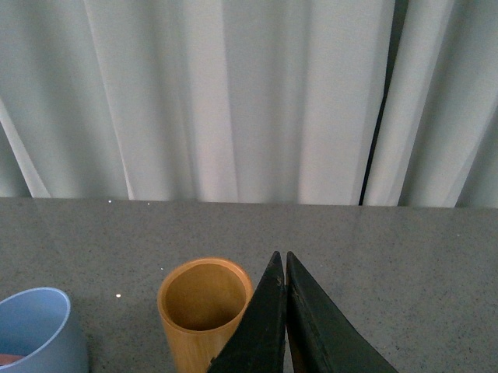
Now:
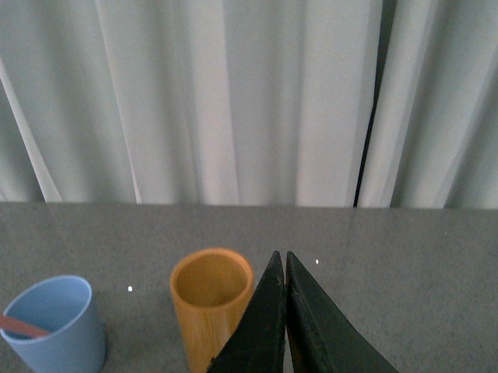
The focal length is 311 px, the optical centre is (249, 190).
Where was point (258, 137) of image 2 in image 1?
[259, 130]
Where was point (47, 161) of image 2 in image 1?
[32, 154]
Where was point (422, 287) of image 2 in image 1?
[435, 295]
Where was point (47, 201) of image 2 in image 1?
[33, 197]
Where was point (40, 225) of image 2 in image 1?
[25, 223]
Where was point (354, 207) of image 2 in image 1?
[360, 205]
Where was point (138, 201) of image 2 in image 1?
[131, 197]
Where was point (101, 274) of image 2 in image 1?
[88, 278]
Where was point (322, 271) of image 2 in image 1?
[327, 276]
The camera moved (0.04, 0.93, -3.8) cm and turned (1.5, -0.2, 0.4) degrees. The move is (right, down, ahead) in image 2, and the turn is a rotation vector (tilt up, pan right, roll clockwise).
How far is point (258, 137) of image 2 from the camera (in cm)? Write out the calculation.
Same point in image 1: (259, 130)
Lens distortion: small
Without the rotation = (259, 130) rotated by (-1.5, 0.2, -0.4) degrees = (260, 138)
Parallax in x = 260 − 258 = 2 px, too small to triangulate
Estimated depth ≈ 56.5 cm
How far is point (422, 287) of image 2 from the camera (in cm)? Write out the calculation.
Same point in image 1: (435, 295)
Lens distortion: small
Without the rotation = (435, 295) rotated by (-1.5, 0.2, -0.4) degrees = (439, 303)
Parallax in x = 439 − 422 = 17 px
Pixels from centre = 439 − 249 = 190 px
Depth = (focal length × move right − pixels from centre × move ahead) / parallax = (311 × 0.04 − 190 × (-3.8)) / 17 = (12.44 − (-722)) / 17 = 734.44 / 17 = 43.2 cm
